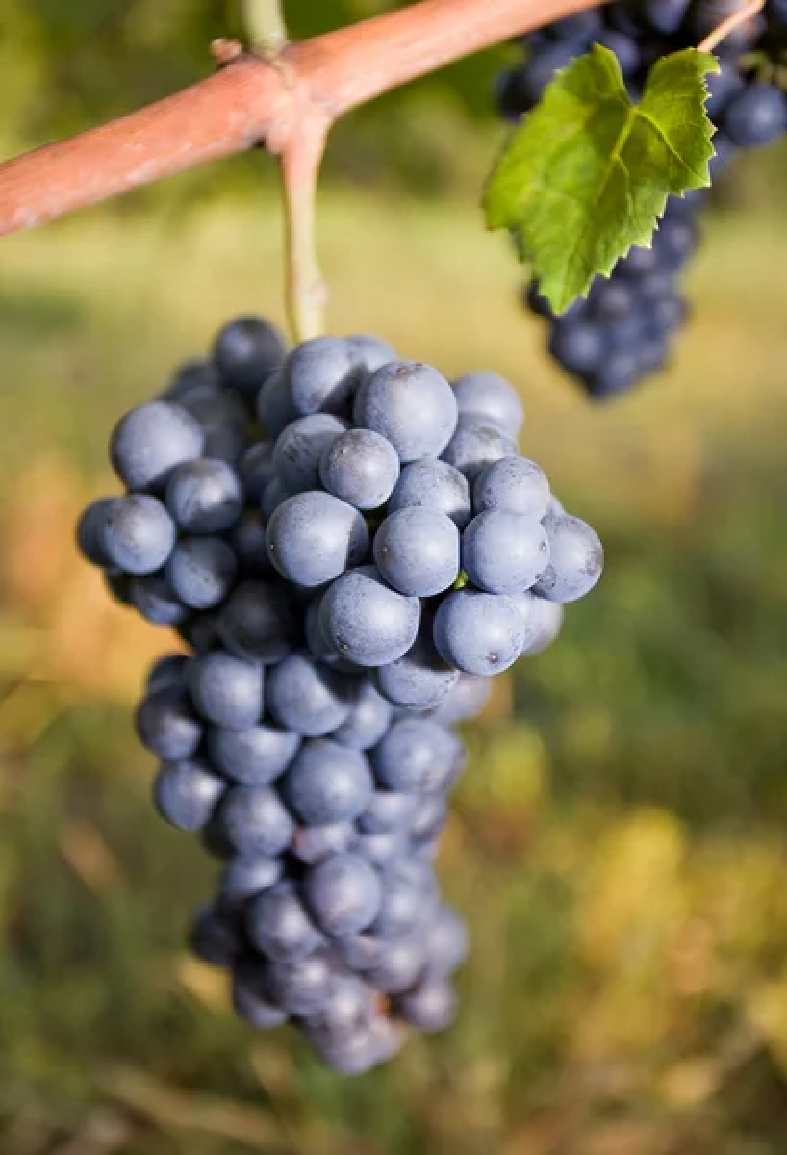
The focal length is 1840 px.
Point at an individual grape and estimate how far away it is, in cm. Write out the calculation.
Pixel: (316, 538)
Edges: (268, 545), (366, 530)
Size in pixels = sqrt((366 - 268)**2 + (545 - 530)**2) = 99 px
Physical size ~ 1.5 cm
Distance from the camera = focal length * physical size / size in pixels = 1840 * 1.5 / 99 = 27.9 cm
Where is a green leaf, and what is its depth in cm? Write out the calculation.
Pixel: (601, 166)
Edges: (522, 258), (697, 52)
Size in pixels = sqrt((697 - 522)**2 + (258 - 52)**2) = 270 px
Physical size ~ 4.6 cm
Distance from the camera = focal length * physical size / size in pixels = 1840 * 4.6 / 270 = 31.3 cm
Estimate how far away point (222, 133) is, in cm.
27.6
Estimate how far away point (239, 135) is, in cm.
27.9
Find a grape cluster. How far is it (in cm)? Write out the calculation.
Pixel: (331, 653)
Edges: (326, 341), (337, 1069)
Size in pixels = sqrt((337 - 326)**2 + (1069 - 341)**2) = 728 px
Physical size ~ 12.3 cm
Distance from the camera = focal length * physical size / size in pixels = 1840 * 12.3 / 728 = 31.1 cm
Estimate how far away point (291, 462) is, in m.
0.29
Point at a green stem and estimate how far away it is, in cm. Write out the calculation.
Pixel: (303, 230)
Edges: (303, 122), (304, 339)
Size in pixels = sqrt((304 - 303)**2 + (339 - 122)**2) = 217 px
Physical size ~ 3.6 cm
Distance from the camera = focal length * physical size / size in pixels = 1840 * 3.6 / 217 = 30.5 cm
